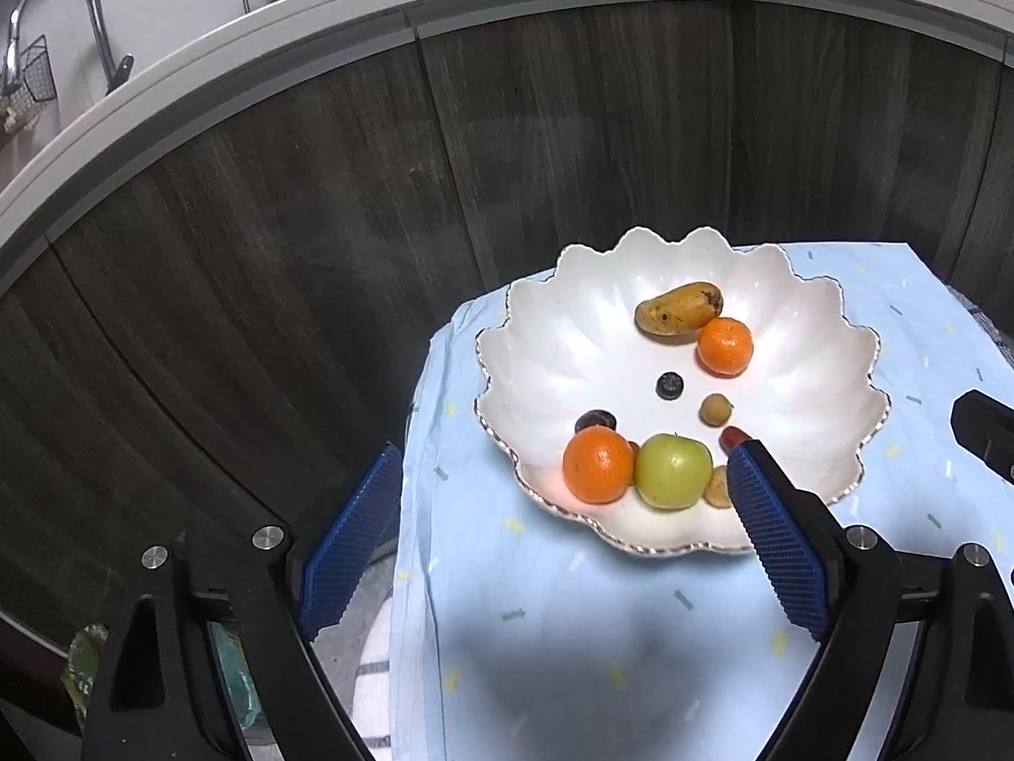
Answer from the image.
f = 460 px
The estimated width of the small mango is 3.6cm.
Checking the small tan longan-like fruit near (716,411) against the green fruit near (673,471), the farther from the camera turns out to be the small tan longan-like fruit.
The real-world distance between the blueberry near (670,386) and the tangerine near (725,346) is approximately 5.2cm.
Checking the tangerine against the pale blue confetti-print cloth, the one with less depth is the pale blue confetti-print cloth.
